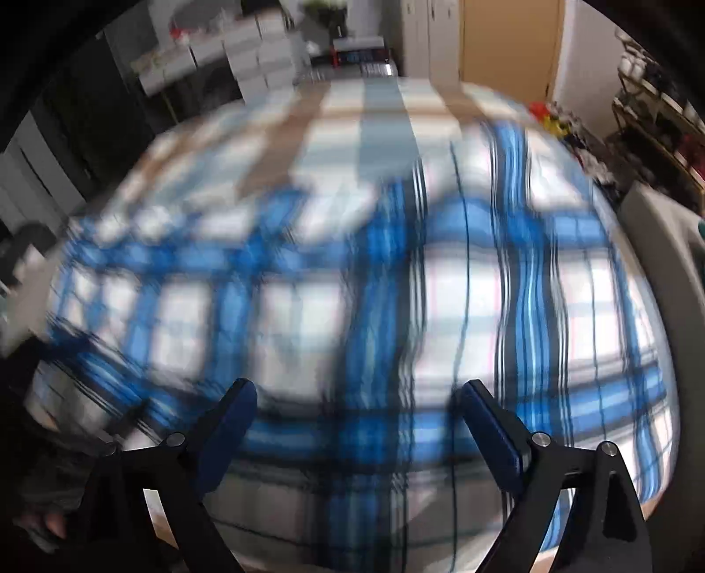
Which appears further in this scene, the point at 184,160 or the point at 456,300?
the point at 184,160

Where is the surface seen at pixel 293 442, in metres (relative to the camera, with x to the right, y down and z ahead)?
(-0.033, 0.068, 0.120)

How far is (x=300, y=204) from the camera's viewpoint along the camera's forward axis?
20.5 cm

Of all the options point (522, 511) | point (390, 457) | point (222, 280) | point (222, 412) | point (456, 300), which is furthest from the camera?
point (222, 280)

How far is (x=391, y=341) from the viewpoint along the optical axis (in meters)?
0.136

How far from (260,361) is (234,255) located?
3.43 inches

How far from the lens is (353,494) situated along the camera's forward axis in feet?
0.342

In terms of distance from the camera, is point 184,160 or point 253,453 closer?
point 253,453

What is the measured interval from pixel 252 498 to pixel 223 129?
504 millimetres

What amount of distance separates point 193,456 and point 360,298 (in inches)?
4.52

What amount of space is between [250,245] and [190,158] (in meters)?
0.288

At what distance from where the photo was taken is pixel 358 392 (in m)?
0.127

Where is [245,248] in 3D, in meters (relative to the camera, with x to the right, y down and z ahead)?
(-0.085, -0.041, 0.186)

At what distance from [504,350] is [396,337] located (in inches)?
2.24

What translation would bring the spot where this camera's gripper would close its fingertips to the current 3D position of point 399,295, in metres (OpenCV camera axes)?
(0.020, -0.041, 0.019)

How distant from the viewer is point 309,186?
0.220 metres

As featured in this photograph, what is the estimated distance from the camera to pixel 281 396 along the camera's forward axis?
132 millimetres

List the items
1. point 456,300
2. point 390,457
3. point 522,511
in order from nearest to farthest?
point 522,511
point 390,457
point 456,300

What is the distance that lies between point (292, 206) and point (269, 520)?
214 mm

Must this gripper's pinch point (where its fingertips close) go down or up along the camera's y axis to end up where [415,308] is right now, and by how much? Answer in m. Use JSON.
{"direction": "up", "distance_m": 0.034}

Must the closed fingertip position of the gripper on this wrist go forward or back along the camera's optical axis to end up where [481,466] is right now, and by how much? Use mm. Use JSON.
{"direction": "back", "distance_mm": 29}

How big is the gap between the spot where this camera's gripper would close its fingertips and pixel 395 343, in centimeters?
2.4

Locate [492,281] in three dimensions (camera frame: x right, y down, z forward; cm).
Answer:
(7.6, -1.3, 14.2)

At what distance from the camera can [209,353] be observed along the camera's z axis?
0.149 meters

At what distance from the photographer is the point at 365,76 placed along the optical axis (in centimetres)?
82.2

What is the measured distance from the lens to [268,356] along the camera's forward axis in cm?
14.4
